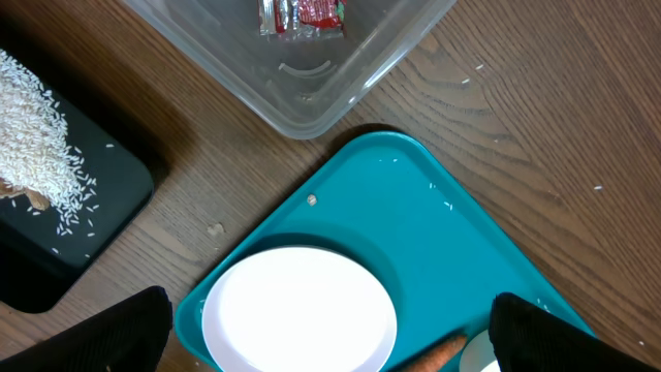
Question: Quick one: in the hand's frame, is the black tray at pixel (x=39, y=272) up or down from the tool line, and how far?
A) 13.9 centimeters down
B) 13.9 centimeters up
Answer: A

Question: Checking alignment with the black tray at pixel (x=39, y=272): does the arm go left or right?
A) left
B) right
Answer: A

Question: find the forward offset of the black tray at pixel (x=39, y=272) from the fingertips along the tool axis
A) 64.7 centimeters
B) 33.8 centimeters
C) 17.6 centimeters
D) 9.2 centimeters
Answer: C

